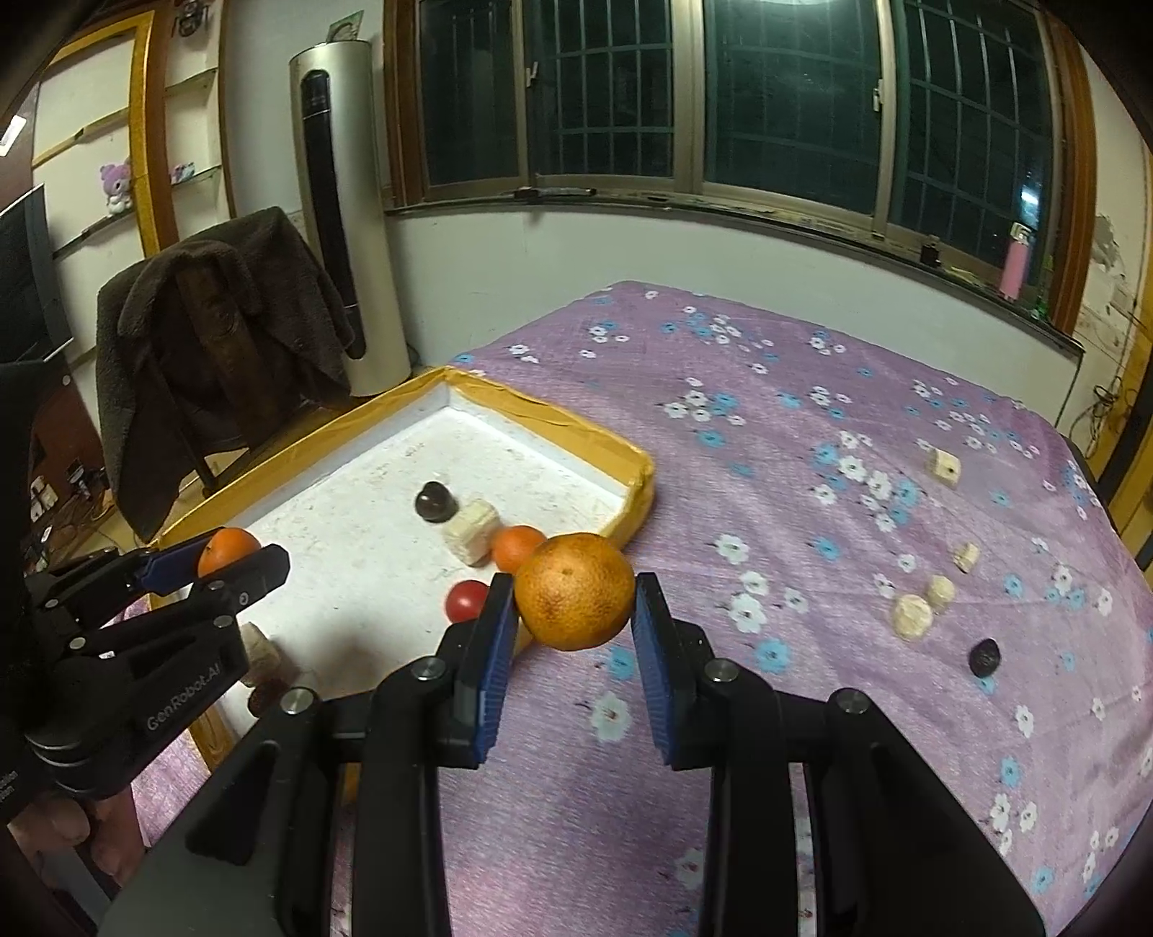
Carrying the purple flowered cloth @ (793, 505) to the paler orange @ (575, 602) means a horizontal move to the left in the frame.
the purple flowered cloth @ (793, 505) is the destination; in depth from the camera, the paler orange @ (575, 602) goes farther
